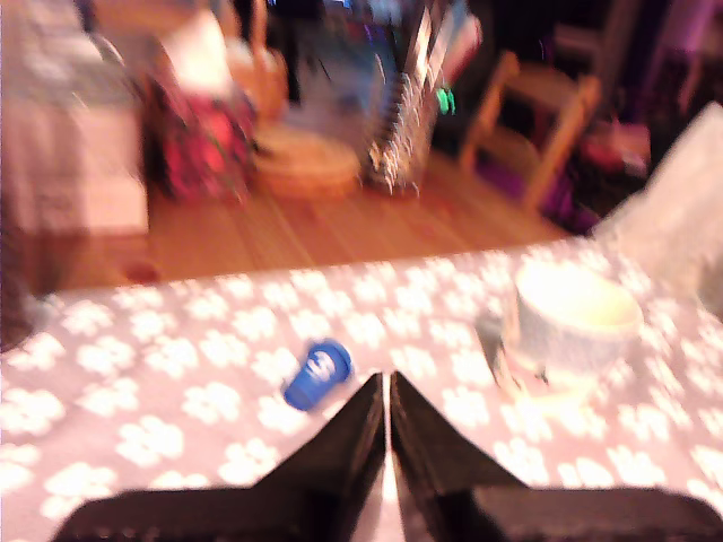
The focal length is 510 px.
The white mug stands 0.08m high.
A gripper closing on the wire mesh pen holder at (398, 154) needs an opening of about 0.08m.
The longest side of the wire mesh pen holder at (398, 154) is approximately 0.15m.
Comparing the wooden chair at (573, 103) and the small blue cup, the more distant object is the wooden chair.
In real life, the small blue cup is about 0.05m long.
